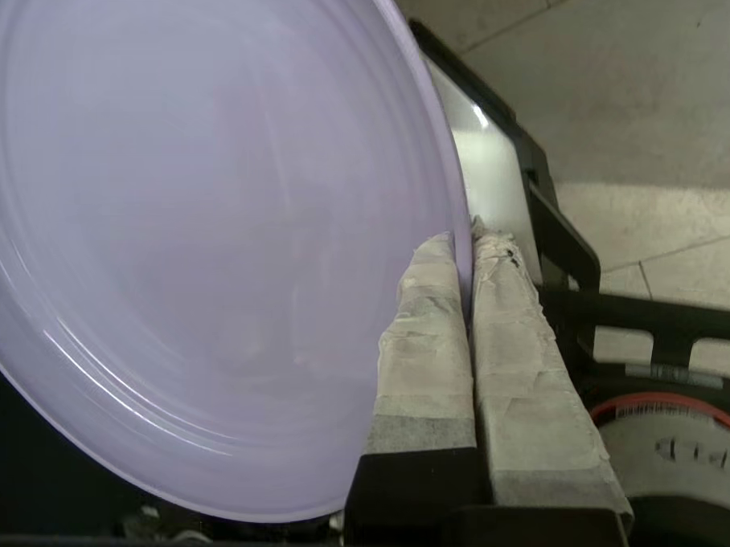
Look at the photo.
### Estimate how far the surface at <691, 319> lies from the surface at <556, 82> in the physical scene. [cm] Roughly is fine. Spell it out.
Forty-seven centimetres

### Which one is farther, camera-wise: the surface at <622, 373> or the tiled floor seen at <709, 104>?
The tiled floor seen at <709, 104>

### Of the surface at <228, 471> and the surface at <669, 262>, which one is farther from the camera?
The surface at <669, 262>

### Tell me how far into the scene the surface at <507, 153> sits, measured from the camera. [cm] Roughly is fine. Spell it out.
Forty-four centimetres

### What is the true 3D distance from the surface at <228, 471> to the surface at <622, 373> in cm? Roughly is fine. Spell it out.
Eighteen centimetres

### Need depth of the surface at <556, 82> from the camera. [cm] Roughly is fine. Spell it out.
Sixty centimetres

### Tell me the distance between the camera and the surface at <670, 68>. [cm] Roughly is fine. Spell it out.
Fifty-four centimetres

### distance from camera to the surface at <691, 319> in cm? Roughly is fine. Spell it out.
Twenty-two centimetres

